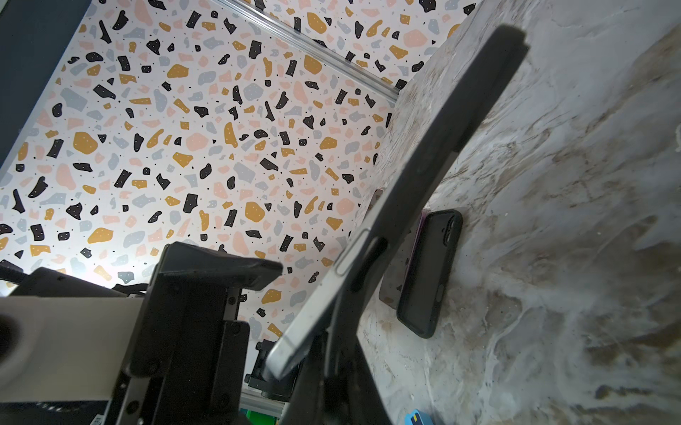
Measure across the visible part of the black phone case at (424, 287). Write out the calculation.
Actual size ≈ 15.2 cm
Edges: (413, 331), (444, 210)
Size in the image = √((444 − 413)² + (331 − 210)²) = 125 px
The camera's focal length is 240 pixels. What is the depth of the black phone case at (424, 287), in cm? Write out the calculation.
Distance from the camera = focal length × actual size / size in the image = 240 × 15.2 / 125 = 29.2 cm
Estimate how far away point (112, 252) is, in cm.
67.8
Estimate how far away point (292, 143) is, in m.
0.792
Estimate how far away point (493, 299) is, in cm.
21.7
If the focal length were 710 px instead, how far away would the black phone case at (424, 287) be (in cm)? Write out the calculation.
Distance from the camera = focal length × actual size / size in the image = 710 × 15.2 / 125 = 86.3 cm
